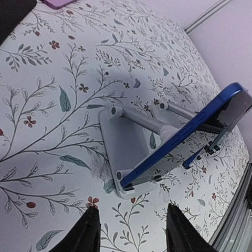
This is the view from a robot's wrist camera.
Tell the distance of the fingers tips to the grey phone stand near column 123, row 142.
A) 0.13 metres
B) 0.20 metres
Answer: A
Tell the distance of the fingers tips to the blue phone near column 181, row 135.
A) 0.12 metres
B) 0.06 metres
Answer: B
